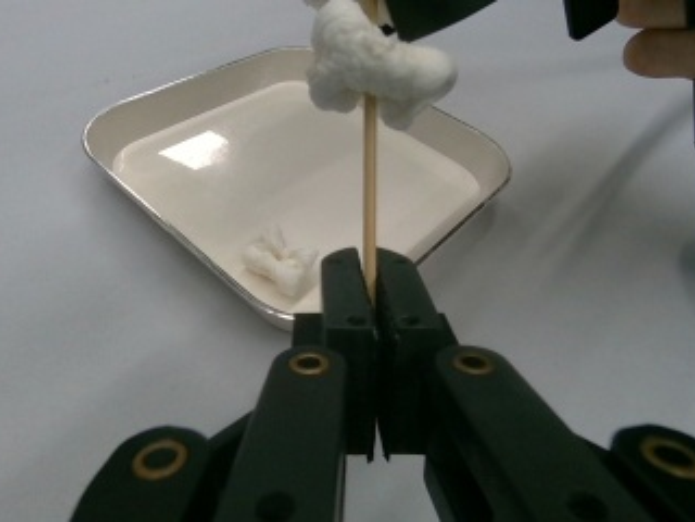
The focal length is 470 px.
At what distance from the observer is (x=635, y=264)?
218 millimetres

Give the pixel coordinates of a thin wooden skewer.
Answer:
(370, 183)

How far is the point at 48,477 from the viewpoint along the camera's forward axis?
12.0 cm

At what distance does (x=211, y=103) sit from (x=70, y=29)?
127mm

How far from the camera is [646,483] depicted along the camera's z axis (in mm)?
54

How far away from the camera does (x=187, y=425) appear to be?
136 mm

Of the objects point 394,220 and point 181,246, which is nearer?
point 181,246

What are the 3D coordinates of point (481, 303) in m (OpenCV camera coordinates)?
(0.052, 0.016, 0.187)

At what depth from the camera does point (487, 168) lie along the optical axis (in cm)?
23.1

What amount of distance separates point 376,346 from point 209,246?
116 millimetres

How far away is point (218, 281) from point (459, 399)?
0.417ft

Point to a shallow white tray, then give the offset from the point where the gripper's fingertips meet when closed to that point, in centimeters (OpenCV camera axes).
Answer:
(124, 114), offset (-10.3, -7.4, 9.3)

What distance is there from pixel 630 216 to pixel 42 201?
0.271 metres

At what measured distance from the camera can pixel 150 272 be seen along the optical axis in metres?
0.170

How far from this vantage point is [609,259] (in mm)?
216

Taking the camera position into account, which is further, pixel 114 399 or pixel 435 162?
pixel 435 162

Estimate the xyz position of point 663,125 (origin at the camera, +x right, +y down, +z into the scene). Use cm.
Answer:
(20.1, -8.7, 31.3)

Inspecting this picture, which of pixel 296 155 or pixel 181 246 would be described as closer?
pixel 181 246

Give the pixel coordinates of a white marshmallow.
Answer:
[376, 66]

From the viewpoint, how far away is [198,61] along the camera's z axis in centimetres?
27.7
